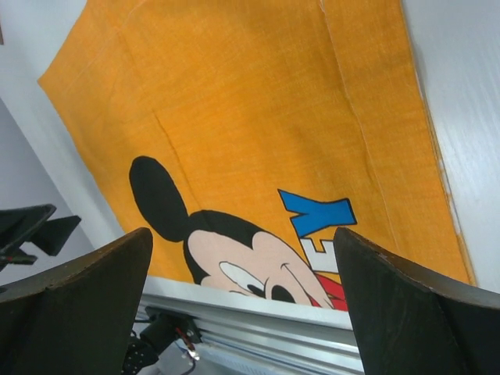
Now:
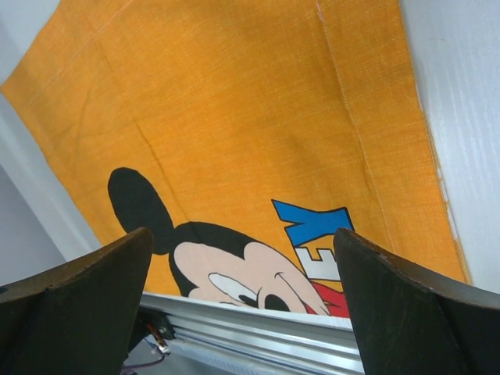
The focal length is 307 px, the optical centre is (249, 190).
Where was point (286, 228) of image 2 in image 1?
[291, 218]
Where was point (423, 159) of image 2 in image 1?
[424, 150]
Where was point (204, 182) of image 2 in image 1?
[215, 171]
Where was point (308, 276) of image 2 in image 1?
[313, 268]
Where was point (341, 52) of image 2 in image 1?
[342, 41]
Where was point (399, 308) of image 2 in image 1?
on the gripper
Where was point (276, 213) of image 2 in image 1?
[282, 203]
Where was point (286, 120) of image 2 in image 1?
[290, 110]
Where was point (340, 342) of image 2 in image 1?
[345, 340]
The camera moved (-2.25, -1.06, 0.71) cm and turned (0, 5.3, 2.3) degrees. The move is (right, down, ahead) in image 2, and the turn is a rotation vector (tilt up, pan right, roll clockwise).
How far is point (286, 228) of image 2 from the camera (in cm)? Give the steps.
In image 1: (291, 218)
Lens distortion: small
With the camera's turn undone = (291, 218) rotated by (0, -5.3, -2.3) degrees = (263, 217)
Disparity in x = 263 - 286 = -23 px
Pixels from centre = 263 - 249 = 14 px
Depth = (focal length · move right - pixels from centre · move ahead) / disparity = (307 · (-2.25) - 14 · 0.71) / (-23) = (-690.75 - 9.94) / (-23) = -700.69 / (-23) = 30.5 cm
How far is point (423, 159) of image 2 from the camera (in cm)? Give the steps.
In image 1: (424, 150)
Lens distortion: small
With the camera's turn undone = (424, 150) rotated by (0, -5.3, -2.3) degrees = (387, 146)
Disparity in x = 387 - 423 = -36 px
Pixels from centre = 387 - 249 = 138 px
Depth = (focal length · move right - pixels from centre · move ahead) / disparity = (307 · (-2.25) - 138 · 0.71) / (-36) = (-690.75 - 97.98) / (-36) = -788.73 / (-36) = 21.9 cm
